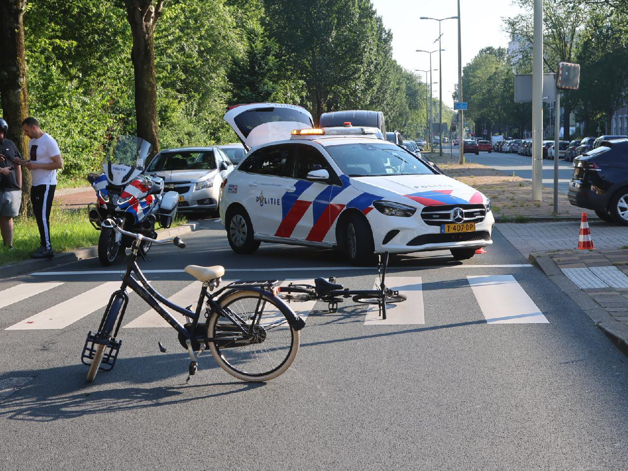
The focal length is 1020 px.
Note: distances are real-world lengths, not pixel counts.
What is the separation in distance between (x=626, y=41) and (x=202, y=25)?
37.6 meters

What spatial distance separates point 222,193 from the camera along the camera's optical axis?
15.0 m

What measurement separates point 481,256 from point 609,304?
15.1 ft

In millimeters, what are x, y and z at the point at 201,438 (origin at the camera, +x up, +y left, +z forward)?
(-1074, 592, 5360)

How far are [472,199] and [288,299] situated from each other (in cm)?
495

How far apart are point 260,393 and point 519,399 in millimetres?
1600

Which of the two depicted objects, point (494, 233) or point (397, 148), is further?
point (494, 233)

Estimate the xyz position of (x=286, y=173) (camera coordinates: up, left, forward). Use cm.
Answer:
(85, 37, 1395)

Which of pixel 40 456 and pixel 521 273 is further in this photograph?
pixel 521 273

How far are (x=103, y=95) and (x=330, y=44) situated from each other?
134ft

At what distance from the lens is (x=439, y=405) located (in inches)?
236

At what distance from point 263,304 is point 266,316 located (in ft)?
0.38

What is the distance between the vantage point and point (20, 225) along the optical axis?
688 inches

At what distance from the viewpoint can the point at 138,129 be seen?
27960mm

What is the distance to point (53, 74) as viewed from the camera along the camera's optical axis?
105 feet

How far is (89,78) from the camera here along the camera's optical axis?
1530 inches

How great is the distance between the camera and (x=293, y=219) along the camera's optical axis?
13629mm

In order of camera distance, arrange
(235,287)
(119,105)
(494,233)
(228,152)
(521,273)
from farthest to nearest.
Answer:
(119,105) → (228,152) → (494,233) → (521,273) → (235,287)

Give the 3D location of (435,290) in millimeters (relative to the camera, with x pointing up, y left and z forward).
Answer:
(-582, -1276, 10718)

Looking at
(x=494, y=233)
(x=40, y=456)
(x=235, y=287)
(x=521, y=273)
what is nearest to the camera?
(x=40, y=456)

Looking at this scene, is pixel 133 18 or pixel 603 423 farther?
pixel 133 18

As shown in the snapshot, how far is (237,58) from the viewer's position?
57.4m

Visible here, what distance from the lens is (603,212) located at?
17.6 m
